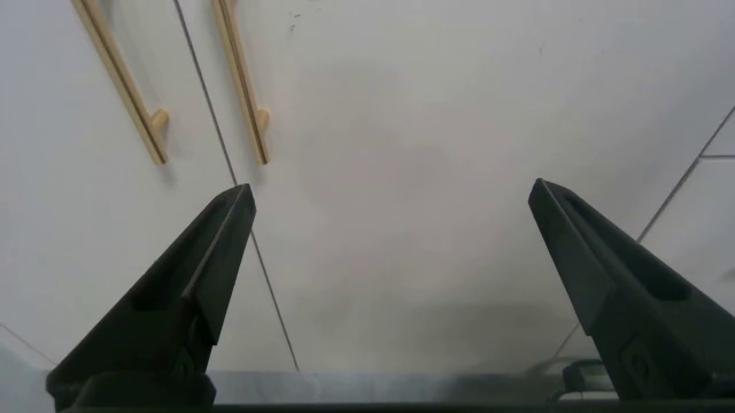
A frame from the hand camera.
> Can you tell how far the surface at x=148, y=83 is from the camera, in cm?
The camera is separated from the surface at x=148, y=83 by 26 cm.
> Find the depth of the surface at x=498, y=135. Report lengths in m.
Looking through the camera, the surface at x=498, y=135 is about 0.29 m away.
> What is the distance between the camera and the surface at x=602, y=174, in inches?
Measured from the camera, the surface at x=602, y=174 is 12 in away.
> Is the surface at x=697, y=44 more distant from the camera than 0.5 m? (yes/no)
no
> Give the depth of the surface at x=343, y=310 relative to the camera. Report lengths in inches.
The surface at x=343, y=310 sits 19 in from the camera.
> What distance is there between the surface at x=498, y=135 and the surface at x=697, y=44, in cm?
The direct distance between the surface at x=498, y=135 and the surface at x=697, y=44 works out to 13 cm.
